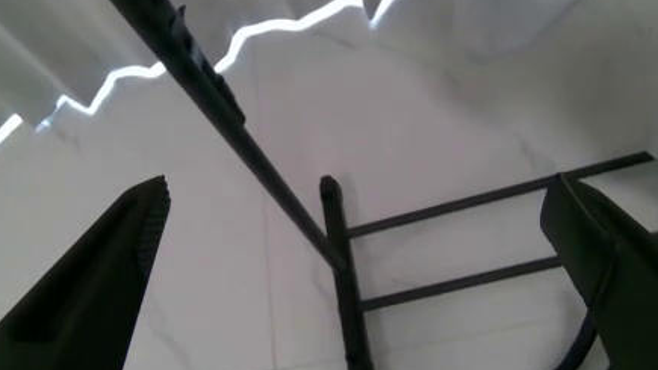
Input: Pixel (383, 218) is how far from the camera (millimetres)? Answer in a sentence.
Output: I'd say 920 mm.
Input: Taking depth into account, what's the distance between pixel (21, 198) and pixel (156, 82) (millimetres)? Tell me briefly.
Output: Around 449 mm, point to point.
Input: camera-to-pixel (156, 82) minus camera-to-pixel (369, 364) (millimetres)? Answer in a sentence.
Output: It's 493 mm farther away.
Input: How far away from the viewer does pixel (188, 175) sit (millimetres)? Tell me briefly.
Output: Maybe 1101 mm.
Input: Using depth, how far is pixel (327, 153) from pixel (77, 26) (millimetres)? Tell me briefly.
Output: Roughly 683 mm.
Input: Is distance camera to pixel (77, 26) smaller than 2000 mm?
Output: yes
